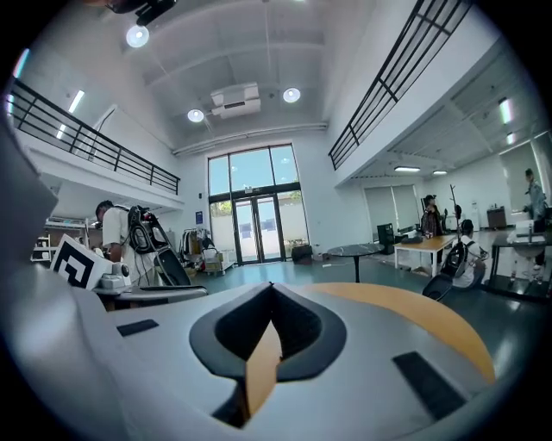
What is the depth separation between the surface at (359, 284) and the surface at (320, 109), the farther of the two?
Around 2.98 m deeper.

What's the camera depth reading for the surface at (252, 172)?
That's 4.48 m.

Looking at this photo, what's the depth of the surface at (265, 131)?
Approximately 3.95 m.

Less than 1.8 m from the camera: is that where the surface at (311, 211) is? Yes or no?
No

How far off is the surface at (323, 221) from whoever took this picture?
Close to 4.01 m.

